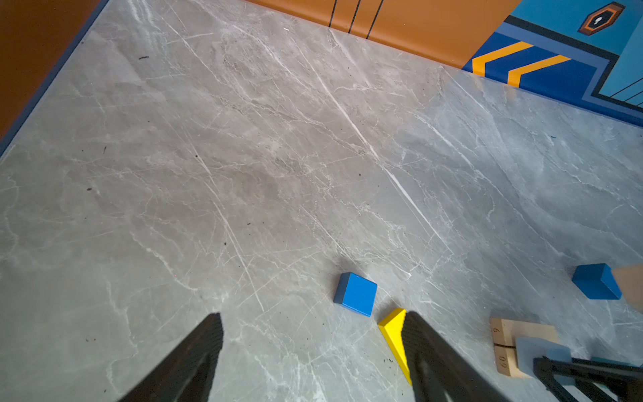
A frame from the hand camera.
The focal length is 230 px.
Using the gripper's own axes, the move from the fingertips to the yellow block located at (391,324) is 81 mm to the right, 122 mm down and 87 mm forward.
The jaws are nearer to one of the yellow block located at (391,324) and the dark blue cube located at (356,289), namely the dark blue cube.
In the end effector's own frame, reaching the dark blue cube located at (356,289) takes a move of 43 mm to the right, 84 mm down and 95 mm forward.
